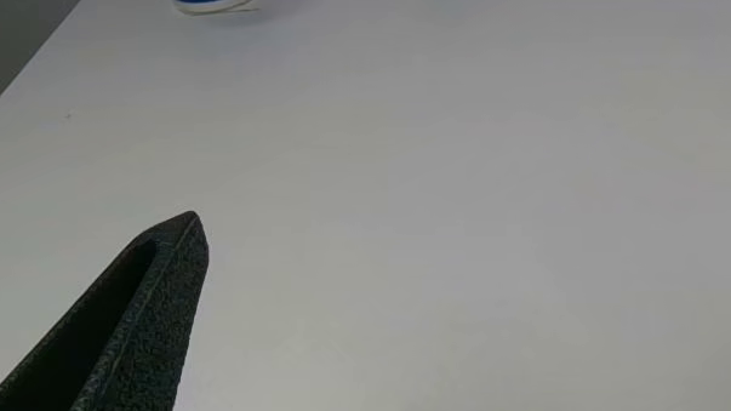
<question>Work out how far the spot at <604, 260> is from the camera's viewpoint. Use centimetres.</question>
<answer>Roughly 30.1 cm.</answer>
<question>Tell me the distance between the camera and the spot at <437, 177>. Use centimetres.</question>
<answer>Roughly 36.3 cm.</answer>
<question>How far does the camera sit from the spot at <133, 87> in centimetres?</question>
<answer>Roughly 48.4 cm.</answer>
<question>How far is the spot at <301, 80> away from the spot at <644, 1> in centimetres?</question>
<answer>Roughly 21.6 cm.</answer>
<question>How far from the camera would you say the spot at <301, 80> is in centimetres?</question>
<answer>Roughly 46.1 cm.</answer>
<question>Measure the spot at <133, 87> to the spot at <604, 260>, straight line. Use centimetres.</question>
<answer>Roughly 30.7 cm.</answer>
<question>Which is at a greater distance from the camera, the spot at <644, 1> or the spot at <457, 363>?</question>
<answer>The spot at <644, 1>.</answer>
